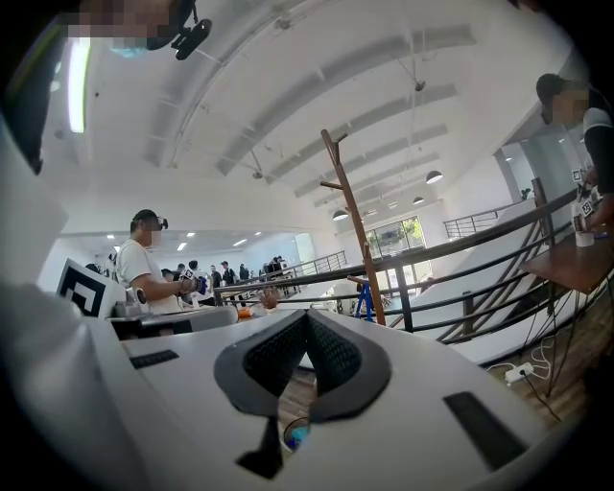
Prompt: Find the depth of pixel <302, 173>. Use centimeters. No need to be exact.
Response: 403

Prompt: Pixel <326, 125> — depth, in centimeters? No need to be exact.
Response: 251

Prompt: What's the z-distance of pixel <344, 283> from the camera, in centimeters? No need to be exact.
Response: 641

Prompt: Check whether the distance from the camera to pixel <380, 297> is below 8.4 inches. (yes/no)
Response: no

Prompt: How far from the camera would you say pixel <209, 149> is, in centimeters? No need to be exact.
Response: 217

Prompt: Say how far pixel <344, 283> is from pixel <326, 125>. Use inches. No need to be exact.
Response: 234

